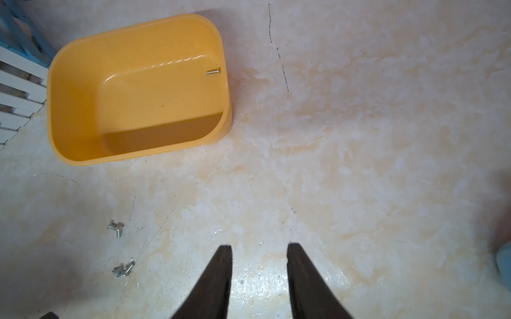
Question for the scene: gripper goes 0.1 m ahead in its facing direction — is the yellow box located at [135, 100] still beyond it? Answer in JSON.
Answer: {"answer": true}
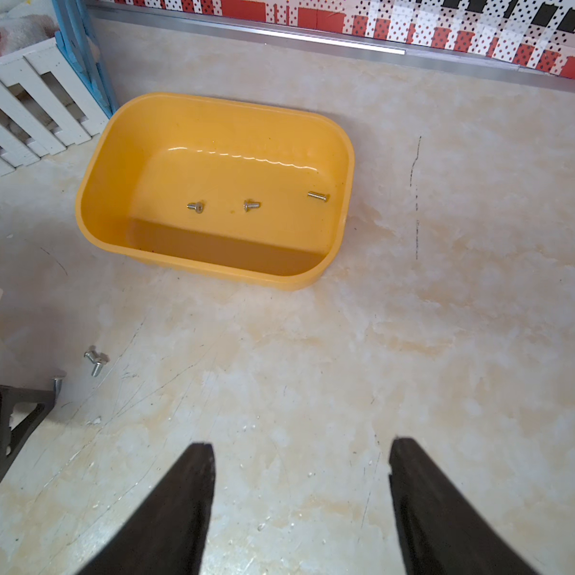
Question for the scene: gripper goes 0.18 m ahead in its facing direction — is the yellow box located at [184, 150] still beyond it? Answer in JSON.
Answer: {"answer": true}
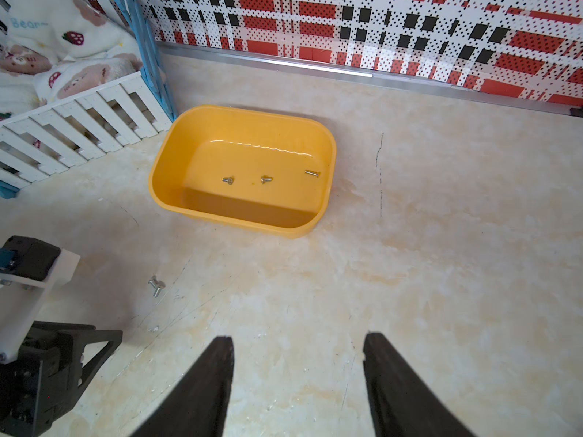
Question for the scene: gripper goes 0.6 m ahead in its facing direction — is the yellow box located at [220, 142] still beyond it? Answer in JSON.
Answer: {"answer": false}
